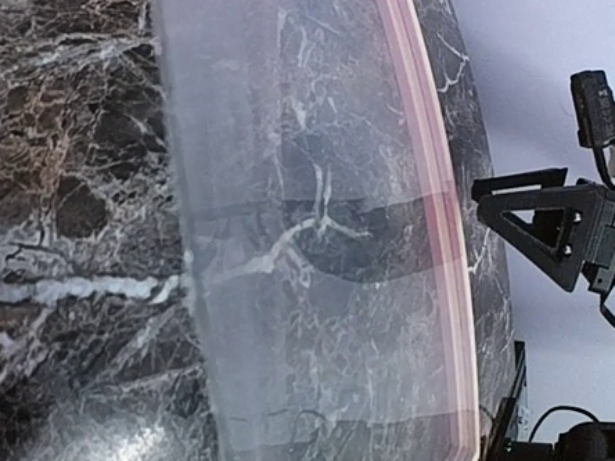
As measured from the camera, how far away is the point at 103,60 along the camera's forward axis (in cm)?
12.2

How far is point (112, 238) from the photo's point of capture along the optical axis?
0.12 m

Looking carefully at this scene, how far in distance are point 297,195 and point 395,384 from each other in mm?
131

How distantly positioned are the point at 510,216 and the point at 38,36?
0.28 metres

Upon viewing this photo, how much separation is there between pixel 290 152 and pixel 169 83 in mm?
64

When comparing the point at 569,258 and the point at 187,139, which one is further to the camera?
the point at 569,258

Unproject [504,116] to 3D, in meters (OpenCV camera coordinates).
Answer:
(0.256, -0.146, 0.569)

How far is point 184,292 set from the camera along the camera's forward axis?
0.14 meters

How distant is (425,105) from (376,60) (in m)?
0.06

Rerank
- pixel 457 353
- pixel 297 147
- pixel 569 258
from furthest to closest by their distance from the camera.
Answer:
pixel 457 353
pixel 569 258
pixel 297 147

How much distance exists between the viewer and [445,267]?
328 mm

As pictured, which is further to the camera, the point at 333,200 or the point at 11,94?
the point at 333,200

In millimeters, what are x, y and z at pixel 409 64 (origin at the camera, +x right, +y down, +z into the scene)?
(71, -113, 309)

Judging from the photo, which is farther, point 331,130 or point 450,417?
point 450,417

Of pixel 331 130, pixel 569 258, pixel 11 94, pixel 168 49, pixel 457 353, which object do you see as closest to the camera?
pixel 11 94

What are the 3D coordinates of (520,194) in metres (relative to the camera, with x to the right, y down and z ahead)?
(0.136, -0.023, 0.283)

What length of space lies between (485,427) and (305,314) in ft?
1.18

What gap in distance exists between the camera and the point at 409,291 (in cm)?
28.0

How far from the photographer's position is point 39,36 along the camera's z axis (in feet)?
0.34

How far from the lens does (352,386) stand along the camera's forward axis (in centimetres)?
21.8

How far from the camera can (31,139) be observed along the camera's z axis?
4.04 inches

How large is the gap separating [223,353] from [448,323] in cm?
22.1

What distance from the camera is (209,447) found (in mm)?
142
